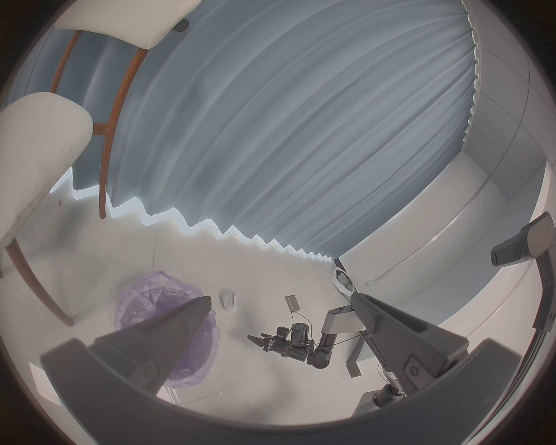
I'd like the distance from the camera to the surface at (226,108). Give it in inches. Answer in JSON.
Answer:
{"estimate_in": 15.9}
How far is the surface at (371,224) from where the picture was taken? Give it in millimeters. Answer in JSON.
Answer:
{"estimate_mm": 1595}
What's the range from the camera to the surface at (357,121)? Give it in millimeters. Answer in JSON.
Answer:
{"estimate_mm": 559}
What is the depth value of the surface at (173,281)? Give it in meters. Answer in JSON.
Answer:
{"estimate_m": 0.299}
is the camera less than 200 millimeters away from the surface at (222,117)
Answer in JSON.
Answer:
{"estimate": false}
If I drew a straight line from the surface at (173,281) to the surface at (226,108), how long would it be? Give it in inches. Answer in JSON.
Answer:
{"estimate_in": 21.1}
